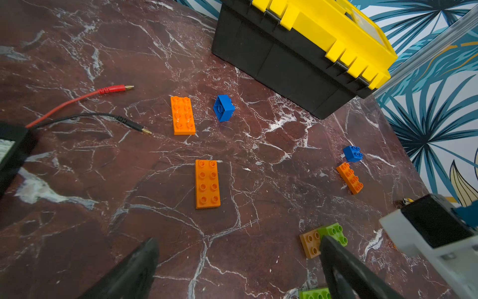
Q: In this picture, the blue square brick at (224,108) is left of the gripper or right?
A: Going by the photo, left.
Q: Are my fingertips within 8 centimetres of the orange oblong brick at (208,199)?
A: no
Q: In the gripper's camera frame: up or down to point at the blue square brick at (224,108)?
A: Up, in its own frame.
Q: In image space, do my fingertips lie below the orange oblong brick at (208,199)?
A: Yes.
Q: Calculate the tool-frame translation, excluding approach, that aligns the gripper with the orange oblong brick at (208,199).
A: Move 4.0 centimetres to the left and 7.1 centimetres down.
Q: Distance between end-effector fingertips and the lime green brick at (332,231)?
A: approx 23.6 centimetres
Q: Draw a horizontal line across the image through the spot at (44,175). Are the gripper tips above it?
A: No.
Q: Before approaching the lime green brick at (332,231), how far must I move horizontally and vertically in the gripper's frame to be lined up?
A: Aligning the claw with the lime green brick at (332,231) in the end effector's frame takes 14.9 centimetres to the right and 13.9 centimetres down.
